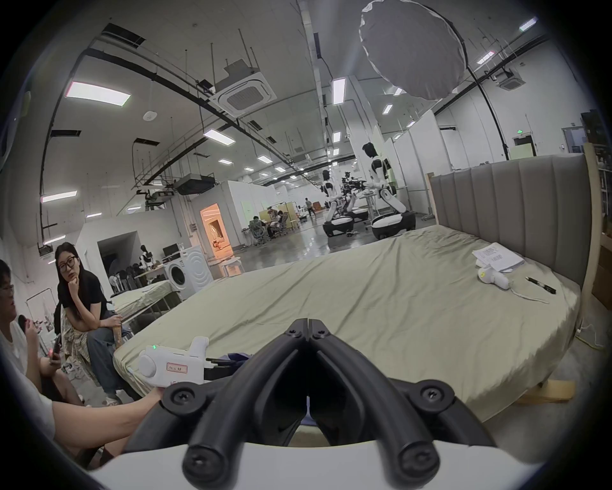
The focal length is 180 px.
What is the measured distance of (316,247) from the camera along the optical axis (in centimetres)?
393.5

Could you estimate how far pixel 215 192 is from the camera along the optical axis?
7.454 m

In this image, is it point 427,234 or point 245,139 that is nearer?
point 427,234

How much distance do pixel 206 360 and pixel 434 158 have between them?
11.359 ft

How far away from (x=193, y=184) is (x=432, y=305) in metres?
8.165

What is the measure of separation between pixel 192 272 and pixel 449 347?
332.8 cm

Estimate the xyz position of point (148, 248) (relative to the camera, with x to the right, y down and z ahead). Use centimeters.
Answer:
(-638.1, 13.5, 553.0)

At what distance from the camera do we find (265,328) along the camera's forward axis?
0.582m

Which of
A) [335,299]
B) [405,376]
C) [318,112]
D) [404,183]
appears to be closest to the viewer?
[405,376]

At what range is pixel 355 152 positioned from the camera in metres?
5.820

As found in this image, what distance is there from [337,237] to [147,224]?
24.910 feet

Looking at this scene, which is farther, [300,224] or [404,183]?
[300,224]

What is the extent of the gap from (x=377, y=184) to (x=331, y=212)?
1.897 meters

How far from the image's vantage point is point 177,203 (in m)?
7.043

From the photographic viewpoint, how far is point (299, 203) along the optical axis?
869.2 cm

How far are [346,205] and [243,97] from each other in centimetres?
412.9

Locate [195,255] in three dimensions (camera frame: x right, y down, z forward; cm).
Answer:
(-198.0, 18.0, 286.7)

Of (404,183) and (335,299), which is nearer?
(335,299)

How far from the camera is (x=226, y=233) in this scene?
7924 mm

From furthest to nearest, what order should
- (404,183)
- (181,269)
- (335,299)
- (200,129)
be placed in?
(200,129) → (404,183) → (181,269) → (335,299)

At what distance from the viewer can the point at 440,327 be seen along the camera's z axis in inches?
13.05

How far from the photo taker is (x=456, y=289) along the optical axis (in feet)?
1.393

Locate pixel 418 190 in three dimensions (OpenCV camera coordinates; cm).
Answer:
(244.6, -118.1, 334.8)
